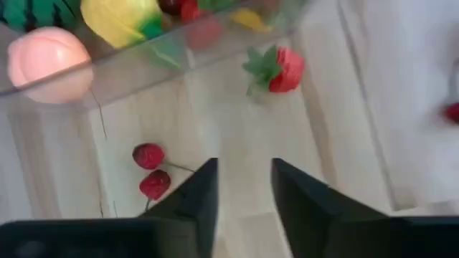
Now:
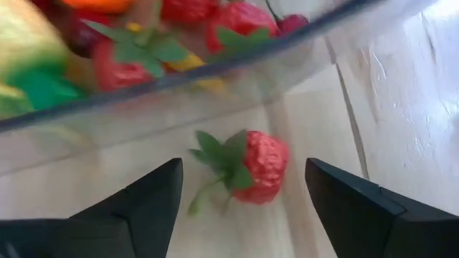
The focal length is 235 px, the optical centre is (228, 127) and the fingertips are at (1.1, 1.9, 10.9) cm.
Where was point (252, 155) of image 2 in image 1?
[280, 58]
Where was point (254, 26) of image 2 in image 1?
out of view
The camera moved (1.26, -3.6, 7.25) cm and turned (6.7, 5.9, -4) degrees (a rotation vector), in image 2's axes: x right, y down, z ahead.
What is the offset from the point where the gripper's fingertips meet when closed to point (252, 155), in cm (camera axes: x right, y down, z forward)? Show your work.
Same point in image 1: (280, 58)
Lens distortion: small
Corrected for the turn = (280, 58) rotated by (-6.7, -5.9, 4) degrees = (258, 91)
Disparity in y = 91 - 155 = -64 px
Pixels from centre = 91 - 127 = -36 px
Depth = (focal length * move down - pixels from centre * move ahead) / disparity = (235 * (-3.6) - (-36) * 7.25) / (-64) = (-846 - (-261)) / (-64) = -585 / (-64) = 9.1 cm
Right of the camera = (x - centre x) * depth / focal length = (252 - 228) * 9.1 / 235 = 0.9 cm
Down from the camera = (y - centre y) * depth / focal length = (155 - 127) * 9.1 / 235 = 1.1 cm
Offset = (right, down, depth) - fingertips = (0.9, 1.1, 9.1) - (1.1, 1.9, 10.9) = (-0.2, -0.8, -1.8) cm
Between the fingers? maybe
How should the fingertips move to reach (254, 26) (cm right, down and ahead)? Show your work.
Same point in image 1: out of view, so can't triangulate
Depth by eye: about 9.8 cm
Right of the camera = (x - centre x) * depth / focal length = (254 - 228) * 9.8 / 235 = 1.1 cm
Down from the camera = (y - centre y) * depth / focal length = (26 - 127) * 9.8 / 235 = -4.2 cm
Offset = (right, down, depth) - fingertips = (1.1, -4.2, 9.8) - (1.1, 1.9, 10.9) = (0.0, -6.1, -1.1) cm
Between the fingers? no
